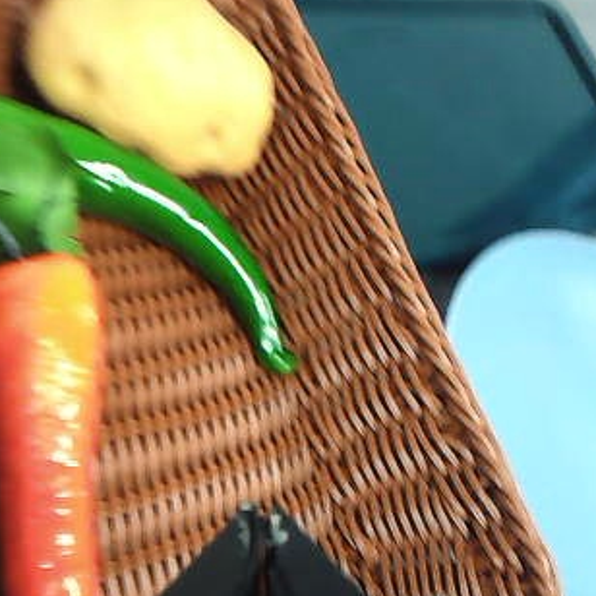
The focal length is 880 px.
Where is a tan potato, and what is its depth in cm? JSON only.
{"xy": [128, 49], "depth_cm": 29.3}
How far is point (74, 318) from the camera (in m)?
0.262
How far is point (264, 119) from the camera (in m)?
0.327
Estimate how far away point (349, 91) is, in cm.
43.5
